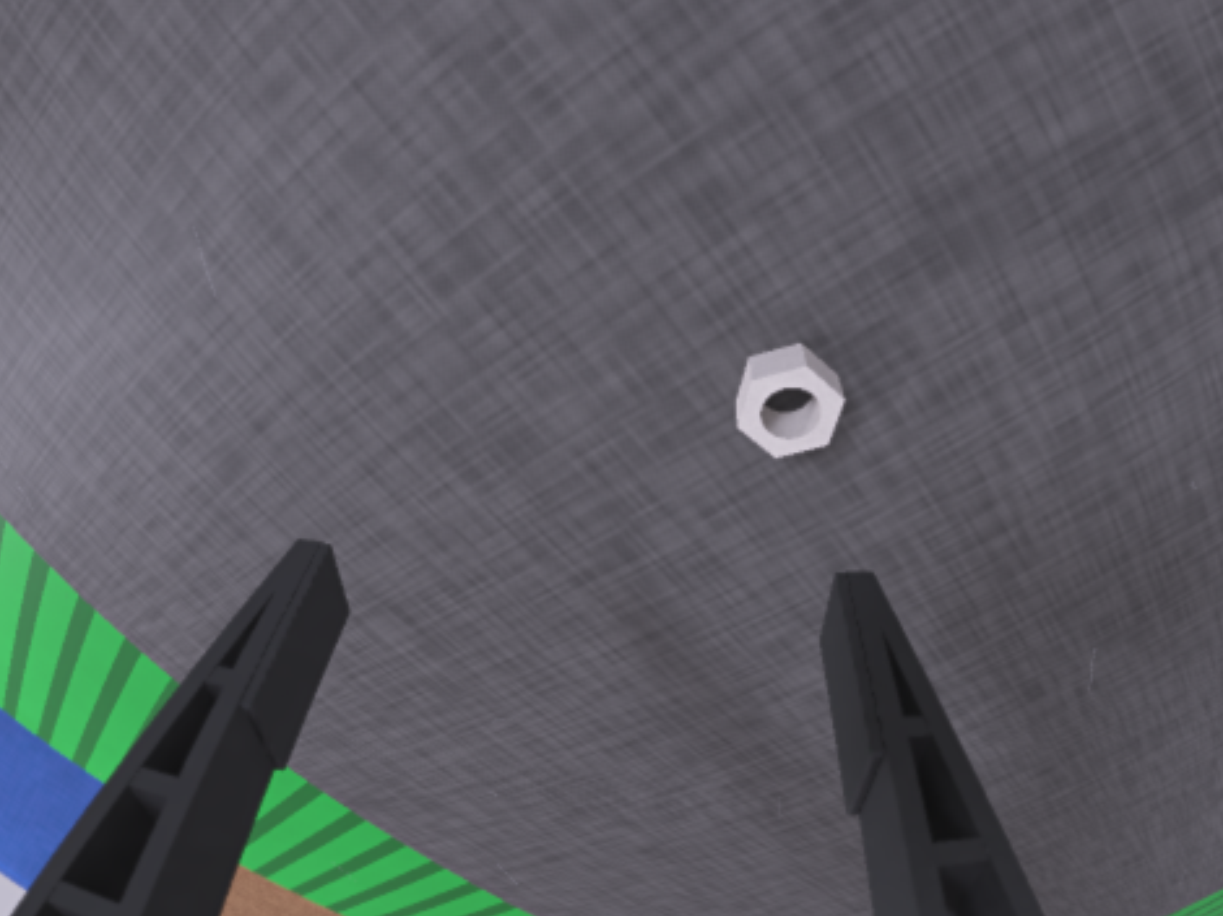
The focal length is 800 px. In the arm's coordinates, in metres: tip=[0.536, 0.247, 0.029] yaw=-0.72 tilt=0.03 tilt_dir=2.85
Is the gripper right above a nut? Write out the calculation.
Nut: at (792, 422)
Spot straight below the gripper: (615, 391)
Offset right in the picture ~ 0.032 m
Offset up in the picture ~ -0.003 m
Picture right, in the arm's axes = (cos(yaw), sin(yaw)) = (cos(-0.72), sin(-0.72)) = (0.752, -0.659)
Picture up, in the arm's axes = (-sin(yaw), cos(yaw)) = (0.659, 0.752)
Move = offset right * picture right + offset up * picture up = 0.032 * (0.752, -0.659) + (-0.003) * (0.659, 0.752) = (0.022, -0.023) m
Goal = tip + move = (0.536, 0.247) + (0.022, -0.023) = (0.558, 0.224) m
Distance to move = sqrt(0.022**2 + (-0.023)**2) = 0.032 m
Lined up (within 0.02 m)? 0.032 >= 0.02, so no
